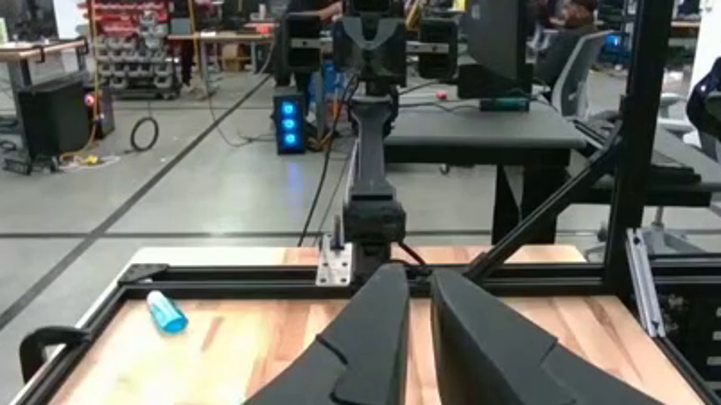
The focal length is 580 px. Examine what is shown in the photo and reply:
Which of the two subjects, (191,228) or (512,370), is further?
(191,228)

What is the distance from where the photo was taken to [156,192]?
293.5 centimetres

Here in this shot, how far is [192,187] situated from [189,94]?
1.768 metres

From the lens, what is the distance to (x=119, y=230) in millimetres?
2589

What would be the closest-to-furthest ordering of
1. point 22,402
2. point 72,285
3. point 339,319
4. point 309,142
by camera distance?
point 339,319, point 22,402, point 72,285, point 309,142

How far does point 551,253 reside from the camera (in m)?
0.790

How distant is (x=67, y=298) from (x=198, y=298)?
170.1cm

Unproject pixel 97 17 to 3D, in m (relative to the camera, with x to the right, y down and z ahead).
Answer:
(-1.879, -1.329, 4.116)

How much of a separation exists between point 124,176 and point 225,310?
269.7 centimetres

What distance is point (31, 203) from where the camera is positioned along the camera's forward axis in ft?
9.248

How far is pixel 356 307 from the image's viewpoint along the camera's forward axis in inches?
3.47

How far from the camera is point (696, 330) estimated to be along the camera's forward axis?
685 mm

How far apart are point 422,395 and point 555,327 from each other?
0.597 ft

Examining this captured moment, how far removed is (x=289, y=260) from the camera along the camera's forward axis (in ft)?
2.538

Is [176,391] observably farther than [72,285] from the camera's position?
No

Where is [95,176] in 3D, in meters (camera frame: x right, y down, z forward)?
(-1.417, -0.141, 3.110)

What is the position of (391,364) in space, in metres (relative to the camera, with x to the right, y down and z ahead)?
(0.004, 0.019, 0.070)

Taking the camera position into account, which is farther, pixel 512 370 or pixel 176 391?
pixel 176 391

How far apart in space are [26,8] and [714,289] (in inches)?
186.65

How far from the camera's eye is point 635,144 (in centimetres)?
66.7

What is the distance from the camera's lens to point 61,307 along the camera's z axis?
6.841 feet

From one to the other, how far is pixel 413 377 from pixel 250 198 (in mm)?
2417

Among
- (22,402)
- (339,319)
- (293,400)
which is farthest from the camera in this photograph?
(22,402)
